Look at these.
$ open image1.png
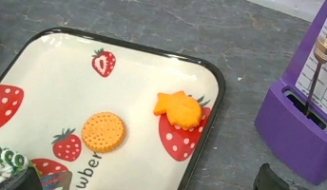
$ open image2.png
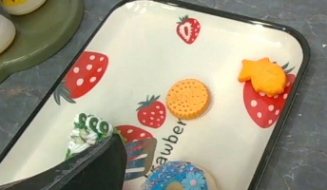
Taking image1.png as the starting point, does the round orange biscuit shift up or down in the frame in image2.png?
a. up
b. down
a. up
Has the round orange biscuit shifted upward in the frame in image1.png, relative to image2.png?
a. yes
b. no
b. no
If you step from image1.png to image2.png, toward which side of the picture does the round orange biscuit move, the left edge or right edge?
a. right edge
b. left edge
a. right edge
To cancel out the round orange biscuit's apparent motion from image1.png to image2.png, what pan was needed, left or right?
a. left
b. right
b. right
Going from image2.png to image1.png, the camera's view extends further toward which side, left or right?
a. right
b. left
a. right
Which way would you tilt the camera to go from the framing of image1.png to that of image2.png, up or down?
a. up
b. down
b. down
